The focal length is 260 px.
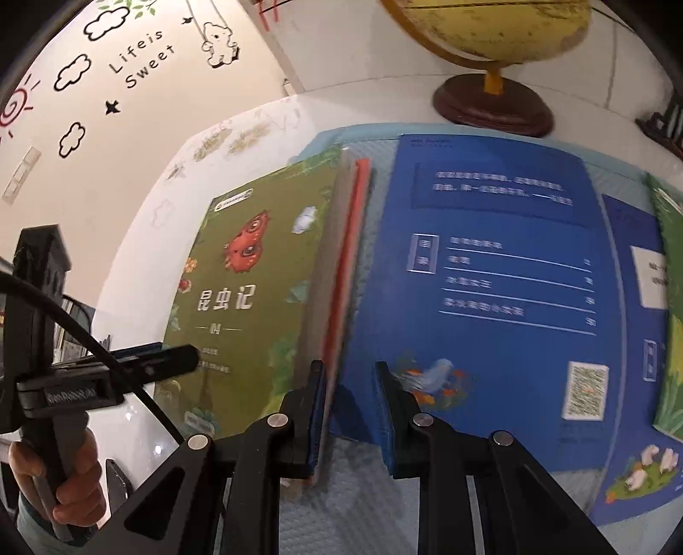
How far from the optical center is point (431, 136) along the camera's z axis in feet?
0.590

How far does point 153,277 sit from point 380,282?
11.09 inches

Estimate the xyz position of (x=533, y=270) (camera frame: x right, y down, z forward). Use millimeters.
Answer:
(107, -18, 119)

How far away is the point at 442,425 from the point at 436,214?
0.126 metres

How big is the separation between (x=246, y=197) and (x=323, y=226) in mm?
103

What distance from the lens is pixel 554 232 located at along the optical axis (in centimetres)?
12.1

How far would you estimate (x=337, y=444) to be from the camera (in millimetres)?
124

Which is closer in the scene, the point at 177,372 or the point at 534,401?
the point at 534,401

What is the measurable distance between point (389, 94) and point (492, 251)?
0.258 m

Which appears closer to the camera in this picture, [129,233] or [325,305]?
[325,305]

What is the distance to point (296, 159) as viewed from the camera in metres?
0.240

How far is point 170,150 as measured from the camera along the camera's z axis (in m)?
1.006

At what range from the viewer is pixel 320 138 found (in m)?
0.240

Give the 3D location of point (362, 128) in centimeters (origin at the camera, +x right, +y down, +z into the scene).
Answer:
(1.9, -17.3, 22.1)

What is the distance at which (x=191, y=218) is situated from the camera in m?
0.275

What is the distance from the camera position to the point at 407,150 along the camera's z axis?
0.594ft

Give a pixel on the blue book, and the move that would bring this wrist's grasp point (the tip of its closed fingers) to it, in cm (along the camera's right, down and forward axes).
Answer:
[491,277], offset (7.9, -5.0, -0.2)

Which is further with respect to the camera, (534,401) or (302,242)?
(302,242)
